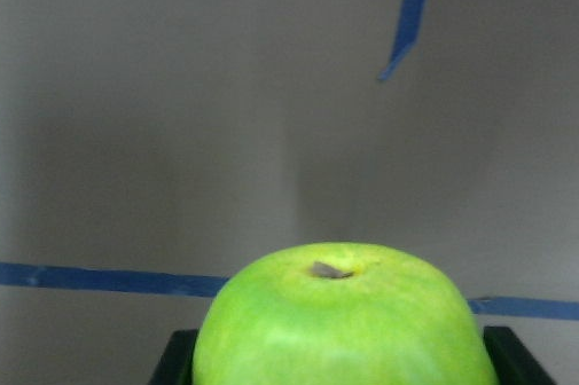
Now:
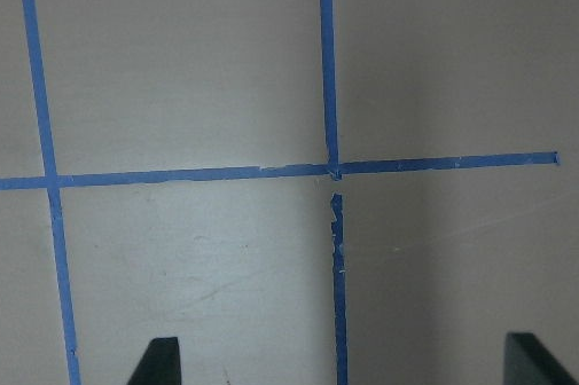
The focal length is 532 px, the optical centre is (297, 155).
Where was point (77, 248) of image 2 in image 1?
out of view
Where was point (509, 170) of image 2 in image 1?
[149, 298]
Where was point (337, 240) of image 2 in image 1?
out of view
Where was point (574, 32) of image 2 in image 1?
[300, 59]
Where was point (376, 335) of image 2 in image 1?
out of view
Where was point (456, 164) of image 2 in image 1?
[43, 275]
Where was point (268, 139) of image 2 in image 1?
out of view
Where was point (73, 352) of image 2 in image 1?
out of view
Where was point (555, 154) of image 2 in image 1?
hidden
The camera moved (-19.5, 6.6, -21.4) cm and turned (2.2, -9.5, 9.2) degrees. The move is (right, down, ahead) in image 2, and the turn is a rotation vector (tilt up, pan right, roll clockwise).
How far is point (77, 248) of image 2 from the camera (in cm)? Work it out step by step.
In image 1: out of view, so can't triangulate
Depth by eye ≈ 46.4 cm
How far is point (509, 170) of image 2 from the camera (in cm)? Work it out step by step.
In image 1: (149, 298)
Lens distortion: small
With the camera's turn undone = (149, 298) rotated by (-2.2, 9.5, -9.2) degrees = (265, 330)
Parallax in x = 265 − 509 = -244 px
Pixels from centre = 265 − 297 = -32 px
Depth = (focal length × move right − pixels from centre × move ahead) ÷ parallax = (532 × (-19.5) − (-32) × (-21.4)) ÷ (-244) = (-10374 − 684.8) ÷ (-244) = -11058.8 ÷ (-244) = 45.3 cm
